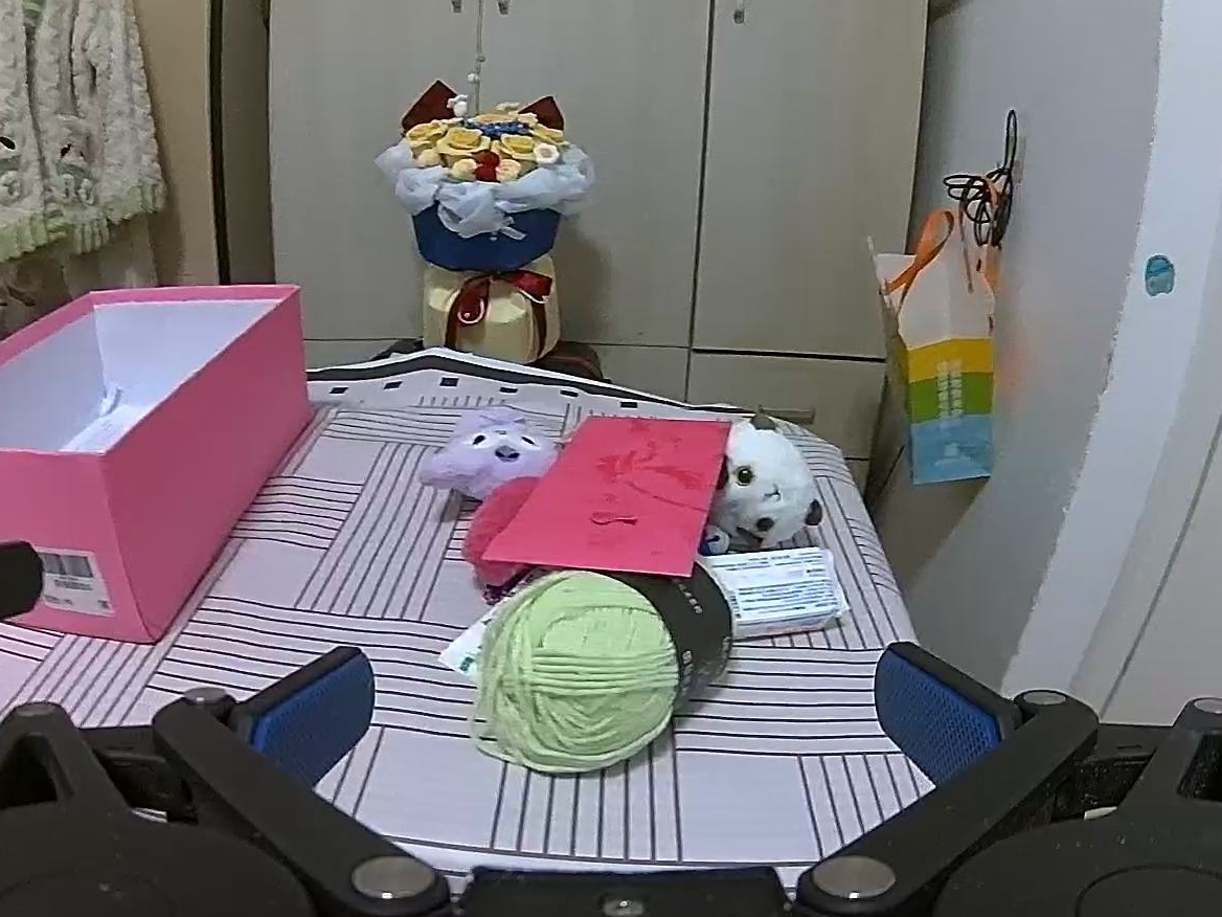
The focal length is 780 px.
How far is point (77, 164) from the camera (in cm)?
99.8
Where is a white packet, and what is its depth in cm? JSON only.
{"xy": [778, 588], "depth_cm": 39.6}
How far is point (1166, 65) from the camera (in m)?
0.48
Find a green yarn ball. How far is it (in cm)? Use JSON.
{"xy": [578, 668], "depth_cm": 28.4}
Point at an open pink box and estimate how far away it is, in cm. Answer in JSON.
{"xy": [90, 474], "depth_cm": 29.6}
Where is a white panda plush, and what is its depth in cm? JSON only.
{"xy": [764, 486], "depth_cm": 43.7}
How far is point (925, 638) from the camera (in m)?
1.06
